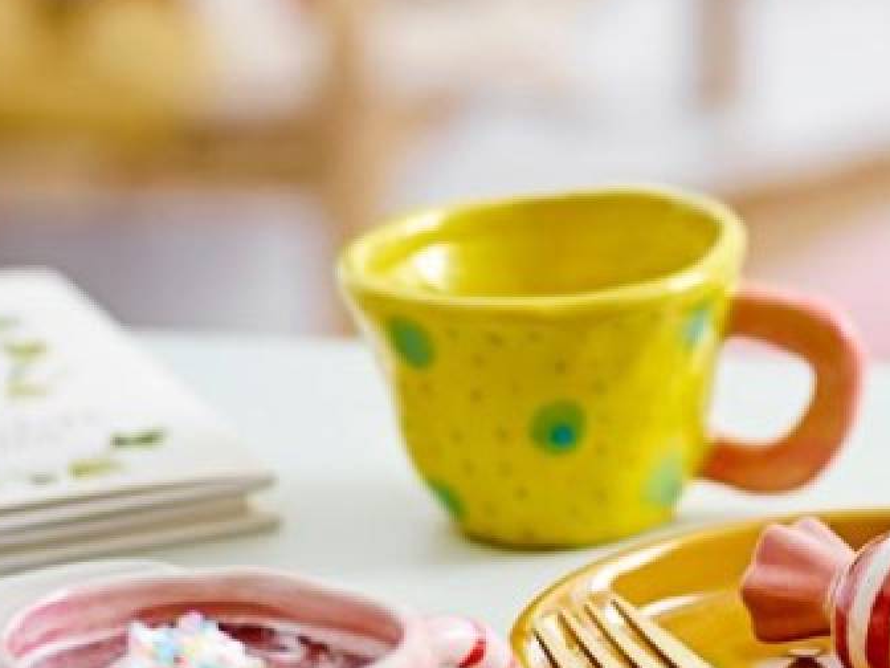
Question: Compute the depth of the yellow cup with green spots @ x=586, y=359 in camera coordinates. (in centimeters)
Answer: 118.6cm

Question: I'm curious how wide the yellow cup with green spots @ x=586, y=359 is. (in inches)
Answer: 3.0in

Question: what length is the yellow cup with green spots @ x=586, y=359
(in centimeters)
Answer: 11.0cm

